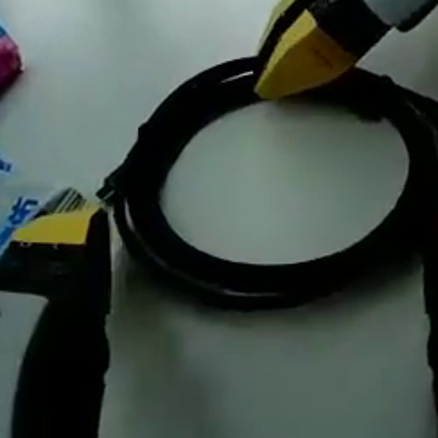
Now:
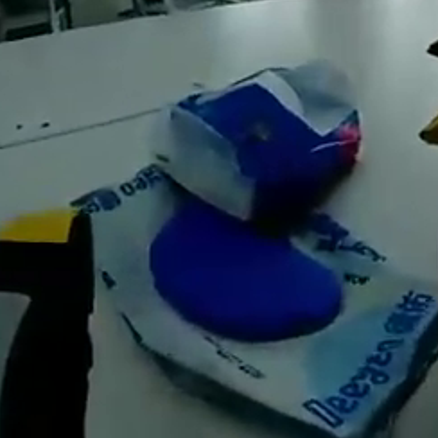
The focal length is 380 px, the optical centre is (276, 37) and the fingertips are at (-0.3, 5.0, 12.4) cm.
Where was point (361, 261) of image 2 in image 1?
out of view
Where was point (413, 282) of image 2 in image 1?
[25, 188]
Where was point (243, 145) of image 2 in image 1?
out of view
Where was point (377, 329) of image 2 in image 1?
out of view
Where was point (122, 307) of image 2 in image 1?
out of view
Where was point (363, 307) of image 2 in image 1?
out of view
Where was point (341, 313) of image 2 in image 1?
out of view
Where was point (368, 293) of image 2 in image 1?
out of view
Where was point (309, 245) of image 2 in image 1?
out of view
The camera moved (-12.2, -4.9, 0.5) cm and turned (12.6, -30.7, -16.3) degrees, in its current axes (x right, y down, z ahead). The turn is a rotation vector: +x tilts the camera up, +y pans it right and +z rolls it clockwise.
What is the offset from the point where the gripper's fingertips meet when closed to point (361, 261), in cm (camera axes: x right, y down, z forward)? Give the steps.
Match in image 1: out of view, so can't triangulate
Depth ~ 17.9 cm
Right of the camera ~ 4.7 cm
Down from the camera ~ 12.3 cm
From the fingertips = (right, down, depth) - fingertips = (4.7, 12.3, 17.9) - (-0.3, 5.0, 12.4) = (5.0, 7.3, 5.5) cm
Between the fingers? no
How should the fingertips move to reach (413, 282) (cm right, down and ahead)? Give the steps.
Match in image 1: (25, 188)
Lens distortion: too large to triangulate
Depth ~ 15.9 cm
Right of the camera ~ 7.2 cm
Down from the camera ~ 12.8 cm
From the fingertips = (right, down, depth) - fingertips = (7.2, 12.8, 15.9) - (-0.3, 5.0, 12.4) = (7.5, 7.8, 3.5) cm
Between the fingers? no
